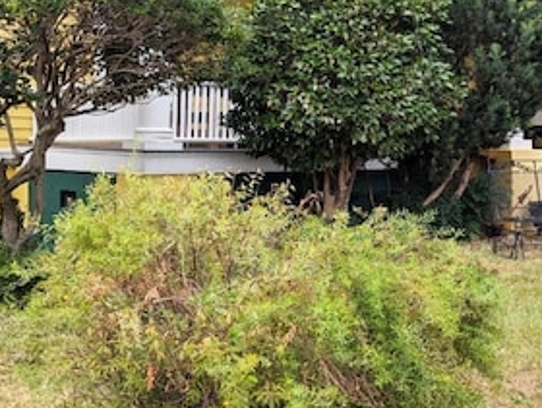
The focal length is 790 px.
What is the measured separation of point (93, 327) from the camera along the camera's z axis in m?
2.20

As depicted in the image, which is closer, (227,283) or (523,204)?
(227,283)

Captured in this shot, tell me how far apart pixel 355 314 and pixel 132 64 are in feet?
13.0

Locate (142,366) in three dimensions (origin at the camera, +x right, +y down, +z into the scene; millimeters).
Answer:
(-317, 403, 2081)

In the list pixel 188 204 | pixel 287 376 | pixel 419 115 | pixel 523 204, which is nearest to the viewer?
pixel 287 376

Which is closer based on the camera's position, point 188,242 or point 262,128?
point 188,242

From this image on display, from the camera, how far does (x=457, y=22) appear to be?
741 cm

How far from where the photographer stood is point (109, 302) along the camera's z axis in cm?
222

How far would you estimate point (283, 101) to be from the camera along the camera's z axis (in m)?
6.72

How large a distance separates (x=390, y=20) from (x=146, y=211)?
479cm

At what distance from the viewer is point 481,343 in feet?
8.65

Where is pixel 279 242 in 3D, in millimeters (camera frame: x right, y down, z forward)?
(31, 118, 2515)

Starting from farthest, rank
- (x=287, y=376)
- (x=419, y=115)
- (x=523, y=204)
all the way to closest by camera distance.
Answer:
(x=523, y=204), (x=419, y=115), (x=287, y=376)

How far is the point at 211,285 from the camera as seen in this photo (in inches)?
88.1

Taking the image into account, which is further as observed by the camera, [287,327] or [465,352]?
[465,352]

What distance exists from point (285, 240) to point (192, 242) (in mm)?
321

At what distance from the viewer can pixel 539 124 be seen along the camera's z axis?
1235cm

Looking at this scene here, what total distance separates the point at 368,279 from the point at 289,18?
477 cm

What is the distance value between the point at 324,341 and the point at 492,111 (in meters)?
5.76

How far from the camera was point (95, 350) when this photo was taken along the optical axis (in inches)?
86.7

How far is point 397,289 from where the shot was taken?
2.34 meters

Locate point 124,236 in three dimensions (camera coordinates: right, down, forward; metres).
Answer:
(-0.41, 0.09, 2.31)

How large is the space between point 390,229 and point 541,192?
21.2ft
